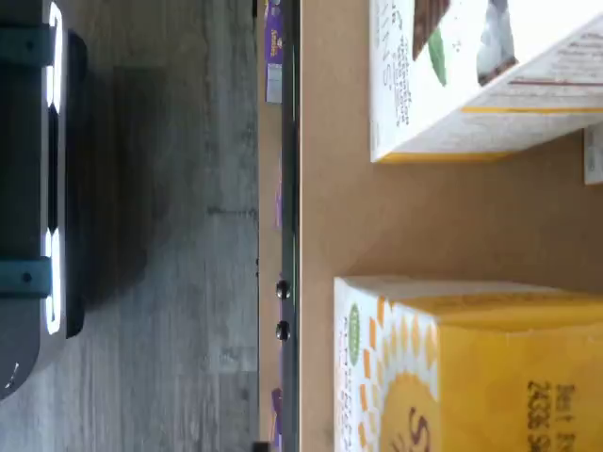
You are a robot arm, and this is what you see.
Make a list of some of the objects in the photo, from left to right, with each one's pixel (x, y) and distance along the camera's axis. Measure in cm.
- black mobile robot: [42, 63]; 58.5 cm
- purple package: [273, 18]; 68.9 cm
- yellow and white box: [420, 366]; 11.4 cm
- yellow and white box: [450, 79]; 14.4 cm

